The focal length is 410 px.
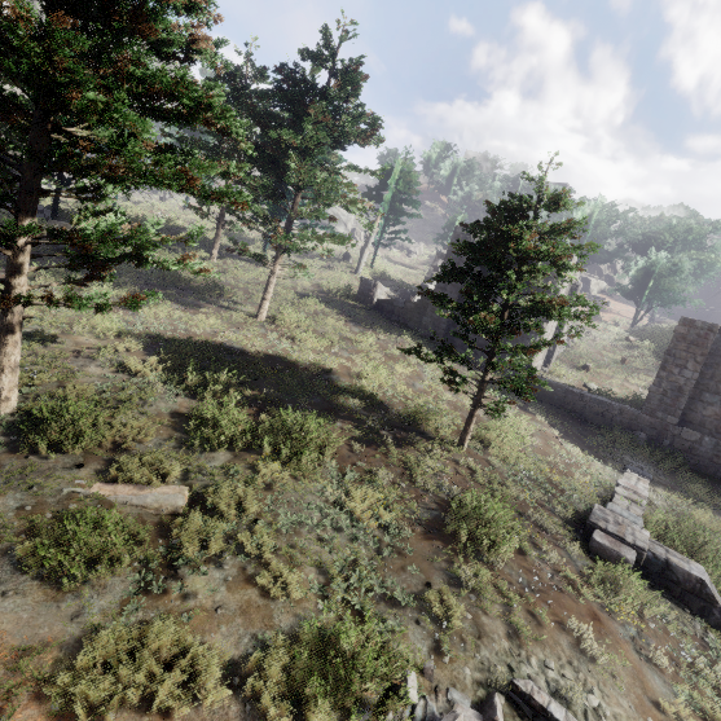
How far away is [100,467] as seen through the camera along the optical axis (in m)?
7.52

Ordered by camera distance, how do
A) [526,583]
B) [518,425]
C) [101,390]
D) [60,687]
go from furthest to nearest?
[518,425], [101,390], [526,583], [60,687]

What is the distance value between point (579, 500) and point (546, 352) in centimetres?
1357

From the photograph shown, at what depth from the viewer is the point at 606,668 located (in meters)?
6.69

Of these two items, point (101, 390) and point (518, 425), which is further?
point (518, 425)

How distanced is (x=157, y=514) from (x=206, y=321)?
9.66 meters

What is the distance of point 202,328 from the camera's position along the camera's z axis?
49.9 feet

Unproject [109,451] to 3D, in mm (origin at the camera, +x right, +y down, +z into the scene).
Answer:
(-4708, 1688, 7969)

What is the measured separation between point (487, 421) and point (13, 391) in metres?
13.1

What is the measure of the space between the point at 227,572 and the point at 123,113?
6.74 m

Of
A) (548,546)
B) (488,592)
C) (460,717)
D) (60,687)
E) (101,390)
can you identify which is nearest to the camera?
(60,687)

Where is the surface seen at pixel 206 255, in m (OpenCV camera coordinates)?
(-9.92, -6.81, 26.82)

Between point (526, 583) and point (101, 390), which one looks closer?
point (526, 583)

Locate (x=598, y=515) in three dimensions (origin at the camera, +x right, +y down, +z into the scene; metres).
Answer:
(6.03, 3.91, 10.43)

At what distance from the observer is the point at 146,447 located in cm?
840

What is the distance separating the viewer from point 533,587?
7701mm

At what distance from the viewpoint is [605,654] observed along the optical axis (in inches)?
265

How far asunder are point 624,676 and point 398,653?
3.78m

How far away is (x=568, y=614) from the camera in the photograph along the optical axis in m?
7.50

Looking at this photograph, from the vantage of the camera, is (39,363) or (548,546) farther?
(39,363)

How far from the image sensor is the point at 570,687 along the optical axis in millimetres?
6259

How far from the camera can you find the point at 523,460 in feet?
41.1

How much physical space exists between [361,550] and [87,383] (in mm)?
7063
